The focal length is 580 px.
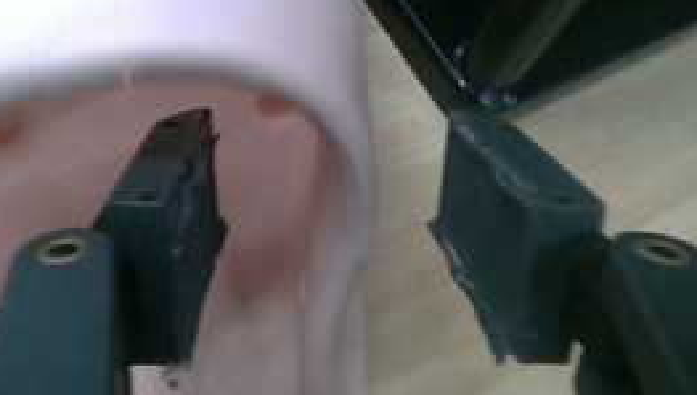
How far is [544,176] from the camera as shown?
0.283ft

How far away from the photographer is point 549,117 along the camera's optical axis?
0.553 feet

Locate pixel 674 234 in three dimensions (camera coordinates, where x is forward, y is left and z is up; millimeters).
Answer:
(161, -86, -10)

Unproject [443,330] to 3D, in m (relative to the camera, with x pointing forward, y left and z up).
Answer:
(0.142, -0.022, -0.032)

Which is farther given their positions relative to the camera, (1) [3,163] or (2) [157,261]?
(1) [3,163]

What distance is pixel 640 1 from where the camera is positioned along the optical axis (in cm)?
17.5

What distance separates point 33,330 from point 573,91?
15.5 cm

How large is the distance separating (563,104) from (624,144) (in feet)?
0.065

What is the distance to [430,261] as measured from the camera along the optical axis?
148 mm

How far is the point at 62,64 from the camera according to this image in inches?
3.08

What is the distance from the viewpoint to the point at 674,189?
16.6cm

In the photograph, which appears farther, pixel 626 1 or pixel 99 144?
pixel 626 1

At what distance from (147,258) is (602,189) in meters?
0.131

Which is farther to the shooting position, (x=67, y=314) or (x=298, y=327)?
(x=298, y=327)

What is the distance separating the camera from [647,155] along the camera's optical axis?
0.554 feet

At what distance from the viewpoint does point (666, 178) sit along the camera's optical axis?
167 mm

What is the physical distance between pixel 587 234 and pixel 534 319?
0.014m
